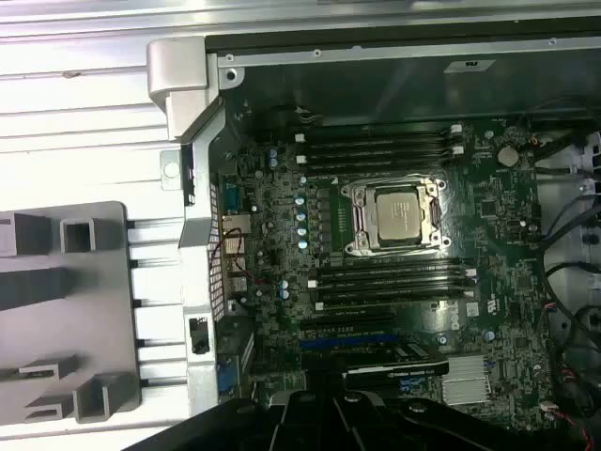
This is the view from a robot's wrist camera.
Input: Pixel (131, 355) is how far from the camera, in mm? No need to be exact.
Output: 364 mm
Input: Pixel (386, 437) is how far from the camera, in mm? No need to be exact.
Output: 88 mm
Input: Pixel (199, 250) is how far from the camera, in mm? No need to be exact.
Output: 205 mm
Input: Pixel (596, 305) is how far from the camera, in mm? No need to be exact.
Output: 353 mm
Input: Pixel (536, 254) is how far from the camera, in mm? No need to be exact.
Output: 360 mm
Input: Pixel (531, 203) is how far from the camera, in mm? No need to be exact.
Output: 362 mm
